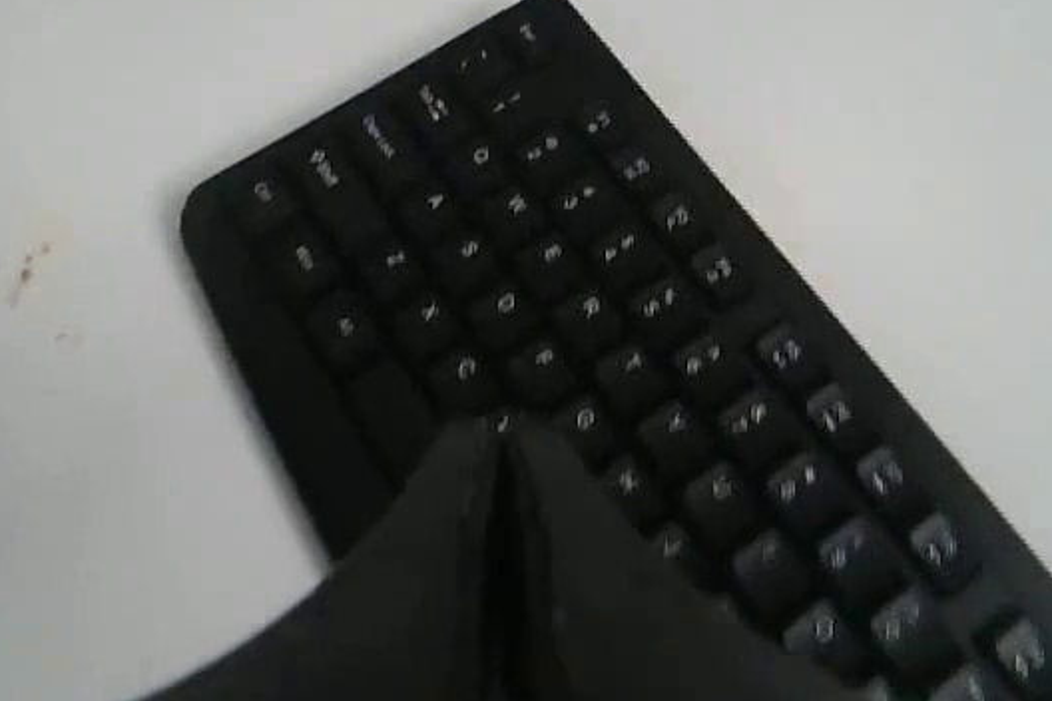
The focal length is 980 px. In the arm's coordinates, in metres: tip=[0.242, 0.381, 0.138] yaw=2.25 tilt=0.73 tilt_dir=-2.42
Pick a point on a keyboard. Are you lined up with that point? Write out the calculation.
Keyboard: pixel (495, 239)
Going straight down, the gripper lands at: (499, 600)
Error right in the picture ~ -0.001 m
Error up in the picture ~ 0.096 m
Picture right, in the arm's axes = (cos(yaw), sin(yaw)) = (cos(2.25), sin(2.25)) = (-0.628, 0.778)
Picture up, in the arm's axes = (-sin(yaw), cos(yaw)) = (-0.778, -0.628)
Move = error right * picture right + error up * picture up = -0.001 * (-0.628, 0.778) + 0.096 * (-0.778, -0.628) = (-0.074, -0.061) m
New position = tip + move = (0.242, 0.381) + (-0.074, -0.061) = (0.168, 0.320) m
Distance to move = sqrt((-0.074)**2 + (-0.061)**2) = 0.096 m
Lined up (within 0.02 m)? 0.096 >= 0.02, so no
